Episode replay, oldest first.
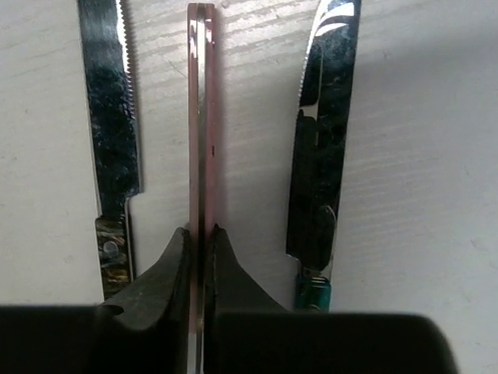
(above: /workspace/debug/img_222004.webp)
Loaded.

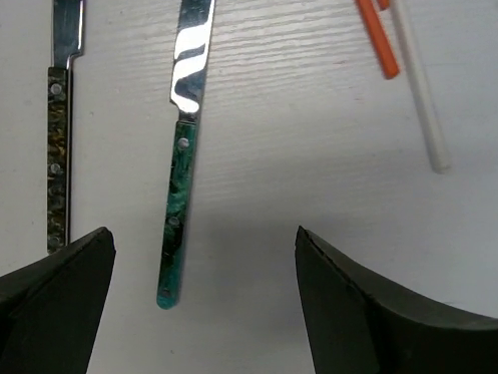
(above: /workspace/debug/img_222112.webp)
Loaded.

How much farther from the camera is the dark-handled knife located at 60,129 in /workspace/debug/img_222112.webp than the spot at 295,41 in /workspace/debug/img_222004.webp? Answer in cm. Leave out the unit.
9.2
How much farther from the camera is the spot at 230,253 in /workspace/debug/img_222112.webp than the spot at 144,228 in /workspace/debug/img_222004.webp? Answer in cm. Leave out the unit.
8.5
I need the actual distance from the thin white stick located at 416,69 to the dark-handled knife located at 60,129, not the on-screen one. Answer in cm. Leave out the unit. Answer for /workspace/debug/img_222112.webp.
19.6
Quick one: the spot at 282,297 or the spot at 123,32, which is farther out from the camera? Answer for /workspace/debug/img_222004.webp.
spot at 282,297
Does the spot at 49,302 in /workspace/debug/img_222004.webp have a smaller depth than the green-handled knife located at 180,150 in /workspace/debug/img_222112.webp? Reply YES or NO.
YES
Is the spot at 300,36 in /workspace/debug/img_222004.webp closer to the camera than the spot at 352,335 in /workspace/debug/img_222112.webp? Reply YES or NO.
NO
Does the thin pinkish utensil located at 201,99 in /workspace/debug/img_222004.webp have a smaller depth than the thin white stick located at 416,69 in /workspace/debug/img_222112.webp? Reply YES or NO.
YES
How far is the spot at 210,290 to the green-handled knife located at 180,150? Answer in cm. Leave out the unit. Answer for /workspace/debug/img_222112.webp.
8.9
